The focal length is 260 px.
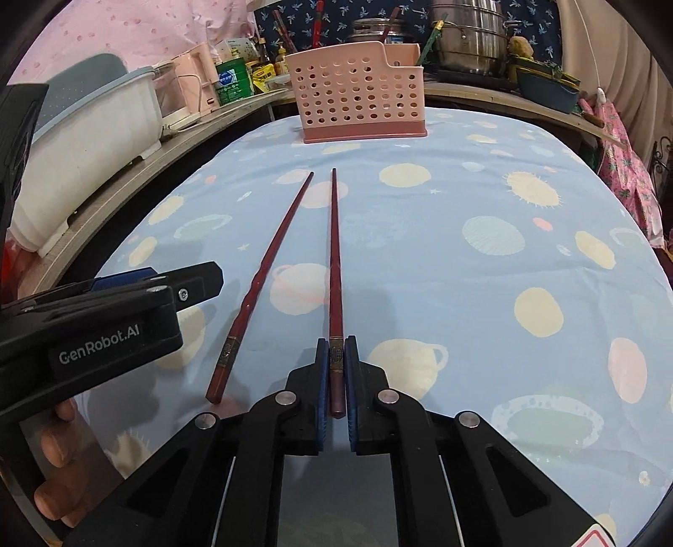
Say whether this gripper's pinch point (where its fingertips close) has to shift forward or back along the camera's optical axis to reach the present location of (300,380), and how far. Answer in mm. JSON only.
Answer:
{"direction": "back", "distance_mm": 43}

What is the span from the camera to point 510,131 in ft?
1.049

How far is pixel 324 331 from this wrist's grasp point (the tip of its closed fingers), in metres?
0.016

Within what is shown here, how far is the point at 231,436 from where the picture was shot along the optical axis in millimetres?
62

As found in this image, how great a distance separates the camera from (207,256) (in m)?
0.203

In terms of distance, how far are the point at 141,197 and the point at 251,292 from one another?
1.088ft

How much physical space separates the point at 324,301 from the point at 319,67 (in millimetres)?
316

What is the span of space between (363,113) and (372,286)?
27.8 cm

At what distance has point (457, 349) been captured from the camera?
0.118 m

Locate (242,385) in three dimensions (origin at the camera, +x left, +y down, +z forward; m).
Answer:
(0.050, 0.054, 0.123)

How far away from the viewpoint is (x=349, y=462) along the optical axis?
0.092m

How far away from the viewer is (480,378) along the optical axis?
4.13 inches

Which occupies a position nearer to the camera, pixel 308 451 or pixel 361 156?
pixel 308 451

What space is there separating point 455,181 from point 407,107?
0.159 m

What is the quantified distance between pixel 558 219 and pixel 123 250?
49.0 cm

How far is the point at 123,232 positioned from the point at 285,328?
1.161 feet

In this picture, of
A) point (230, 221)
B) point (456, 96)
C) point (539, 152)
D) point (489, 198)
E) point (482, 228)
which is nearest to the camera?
point (482, 228)

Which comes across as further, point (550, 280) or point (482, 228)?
point (482, 228)

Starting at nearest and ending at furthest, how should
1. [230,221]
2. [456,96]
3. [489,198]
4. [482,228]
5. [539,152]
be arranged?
[482,228] → [489,198] → [230,221] → [539,152] → [456,96]

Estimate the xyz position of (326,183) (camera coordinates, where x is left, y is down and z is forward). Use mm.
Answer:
(12, -98, 246)

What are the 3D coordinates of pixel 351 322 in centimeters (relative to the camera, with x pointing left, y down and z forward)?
(-0.7, 2.1, 13.9)

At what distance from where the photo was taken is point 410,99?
0.908 ft

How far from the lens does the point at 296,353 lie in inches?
5.20

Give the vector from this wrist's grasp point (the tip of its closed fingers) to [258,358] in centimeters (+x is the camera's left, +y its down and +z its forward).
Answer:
(4.4, 0.4, 0.4)

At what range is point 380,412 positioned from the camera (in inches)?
2.77

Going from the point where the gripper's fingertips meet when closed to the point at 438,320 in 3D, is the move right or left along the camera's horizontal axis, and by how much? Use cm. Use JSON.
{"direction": "right", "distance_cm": 5.2}

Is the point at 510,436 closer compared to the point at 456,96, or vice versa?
the point at 510,436
